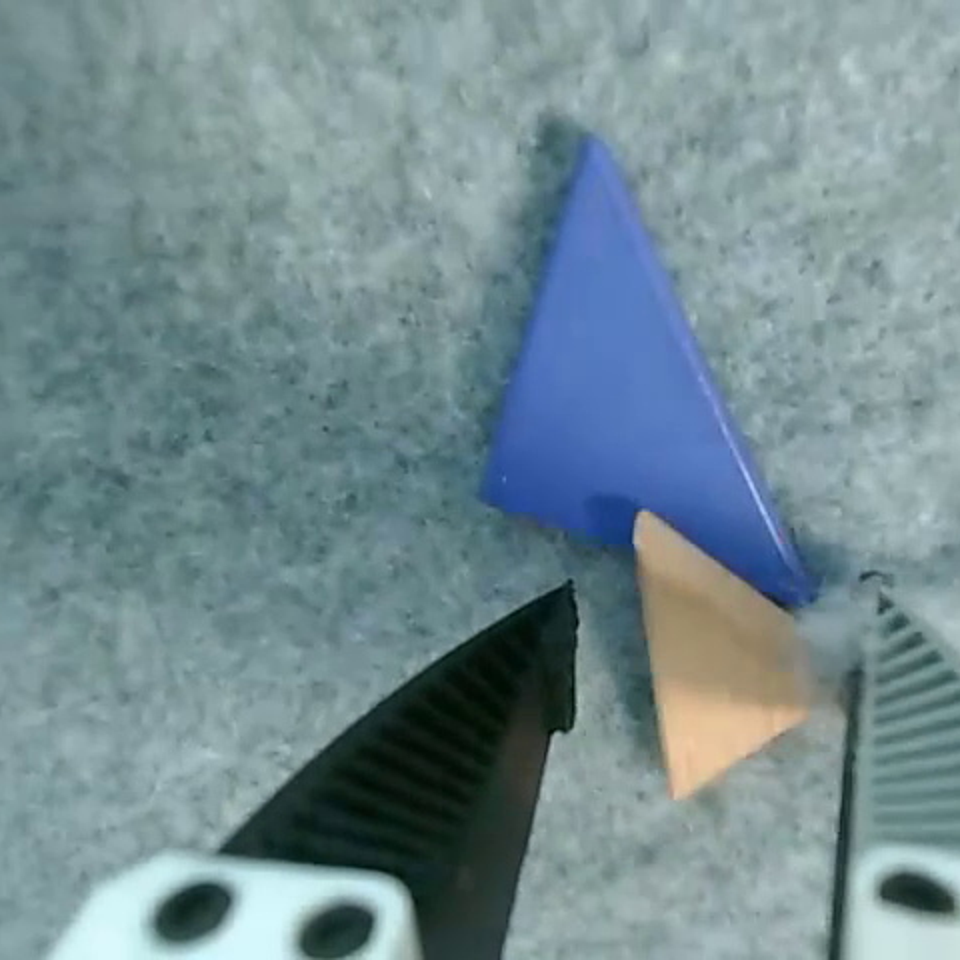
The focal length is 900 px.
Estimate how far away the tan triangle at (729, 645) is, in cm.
12.2
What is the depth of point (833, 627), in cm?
12.4
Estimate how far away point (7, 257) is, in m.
0.12
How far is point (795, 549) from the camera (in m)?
0.12
